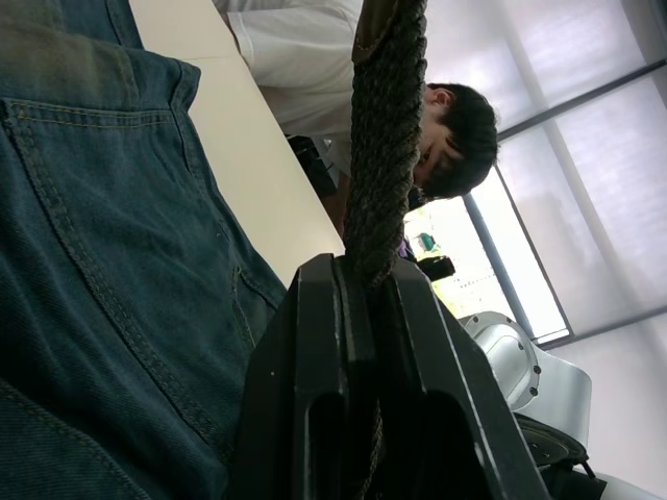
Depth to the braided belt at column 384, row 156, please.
7.7 centimeters
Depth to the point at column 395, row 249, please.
7.4 centimeters
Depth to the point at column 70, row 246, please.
17.8 centimeters
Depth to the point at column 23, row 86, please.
19.0 centimeters
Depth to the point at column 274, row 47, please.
71.3 centimeters
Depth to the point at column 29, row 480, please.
13.2 centimeters
